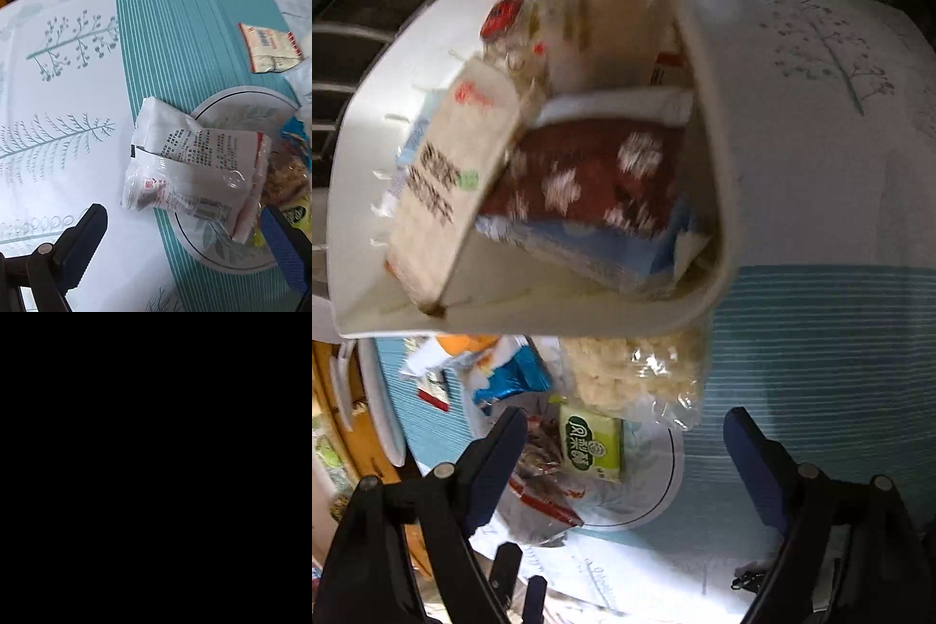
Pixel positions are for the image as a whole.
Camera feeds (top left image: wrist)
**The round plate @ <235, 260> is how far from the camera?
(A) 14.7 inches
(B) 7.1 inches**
B

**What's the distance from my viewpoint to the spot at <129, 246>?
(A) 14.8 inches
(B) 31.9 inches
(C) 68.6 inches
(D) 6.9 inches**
D

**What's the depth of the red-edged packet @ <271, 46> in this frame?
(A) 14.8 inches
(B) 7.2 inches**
B

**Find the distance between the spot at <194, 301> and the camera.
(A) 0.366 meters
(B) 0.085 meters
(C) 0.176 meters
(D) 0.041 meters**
C

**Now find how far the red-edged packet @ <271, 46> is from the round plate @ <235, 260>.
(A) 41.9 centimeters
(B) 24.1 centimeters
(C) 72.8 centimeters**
B

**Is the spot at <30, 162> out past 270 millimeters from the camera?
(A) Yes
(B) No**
B

